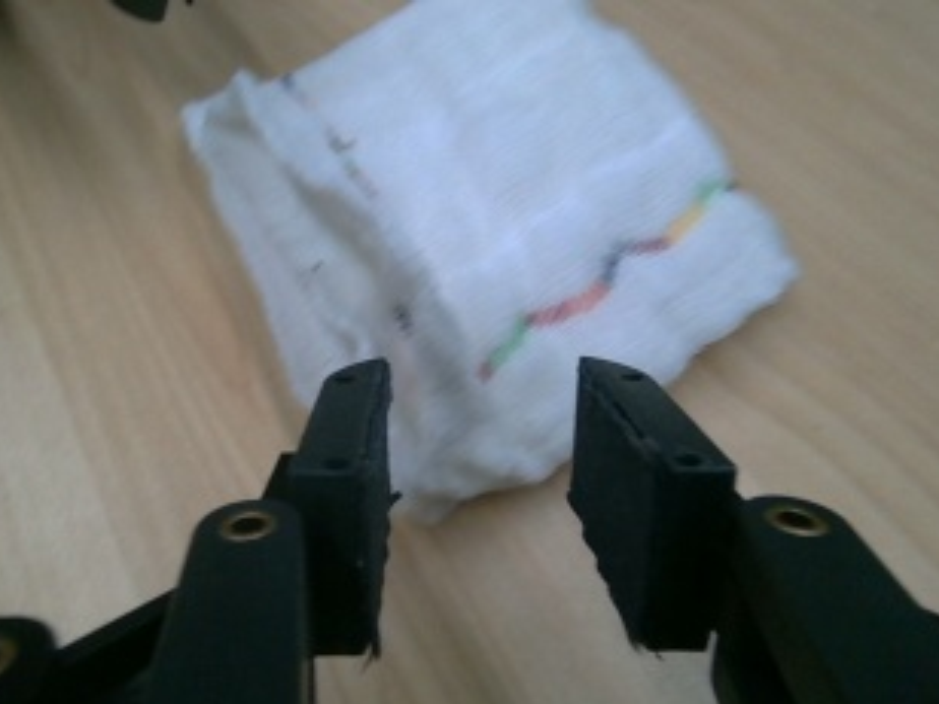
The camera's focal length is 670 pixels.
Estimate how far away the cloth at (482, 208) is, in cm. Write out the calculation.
Actual span ≈ 12.6 cm
Edge pixels: (281, 351), (667, 78)
Apparent span = √((667 - 281)² + (351 - 78)²) = 473 px
Depth = focal length · actual span / apparent span = 670 · 12.6 / 473 = 17.8 cm
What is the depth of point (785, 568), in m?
0.060
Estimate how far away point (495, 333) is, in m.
0.154
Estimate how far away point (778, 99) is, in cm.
23.8
